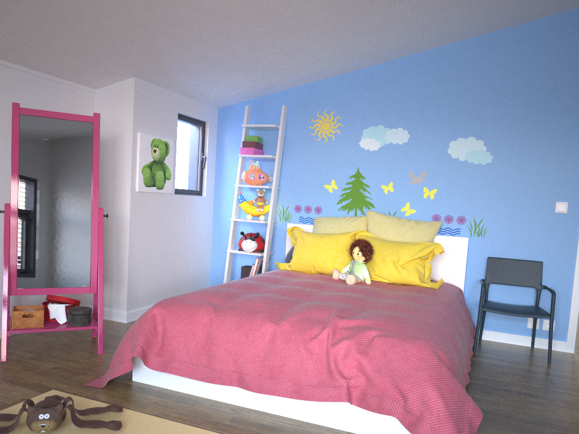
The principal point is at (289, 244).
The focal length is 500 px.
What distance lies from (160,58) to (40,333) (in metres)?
2.05

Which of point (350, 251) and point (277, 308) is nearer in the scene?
point (277, 308)

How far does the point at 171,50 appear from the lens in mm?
3318

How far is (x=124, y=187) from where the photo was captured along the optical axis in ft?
12.4

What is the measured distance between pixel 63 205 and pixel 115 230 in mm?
758

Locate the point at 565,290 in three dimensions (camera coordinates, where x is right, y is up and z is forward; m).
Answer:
(2.08, -0.34, 3.78)

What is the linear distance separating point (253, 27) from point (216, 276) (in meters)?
2.47

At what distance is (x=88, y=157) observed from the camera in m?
3.15

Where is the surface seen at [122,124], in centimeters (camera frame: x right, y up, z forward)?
(-125, 90, 375)

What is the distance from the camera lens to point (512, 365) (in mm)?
3362

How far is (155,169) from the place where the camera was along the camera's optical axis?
397 cm

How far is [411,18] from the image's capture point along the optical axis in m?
3.38

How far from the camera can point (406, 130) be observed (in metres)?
4.15

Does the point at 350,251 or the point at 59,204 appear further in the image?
the point at 350,251

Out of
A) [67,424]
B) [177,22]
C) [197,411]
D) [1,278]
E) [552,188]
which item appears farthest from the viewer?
[552,188]

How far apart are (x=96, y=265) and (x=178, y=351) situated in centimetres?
104

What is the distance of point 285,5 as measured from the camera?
2930 mm

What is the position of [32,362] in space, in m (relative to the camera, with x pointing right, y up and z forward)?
(-1.47, -0.67, 2.86)

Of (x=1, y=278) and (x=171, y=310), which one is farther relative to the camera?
(x=1, y=278)

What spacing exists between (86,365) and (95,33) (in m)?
1.93

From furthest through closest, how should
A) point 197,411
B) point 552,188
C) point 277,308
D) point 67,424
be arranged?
1. point 552,188
2. point 277,308
3. point 197,411
4. point 67,424

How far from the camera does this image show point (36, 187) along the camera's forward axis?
3.02 meters

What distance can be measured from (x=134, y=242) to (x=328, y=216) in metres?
1.67
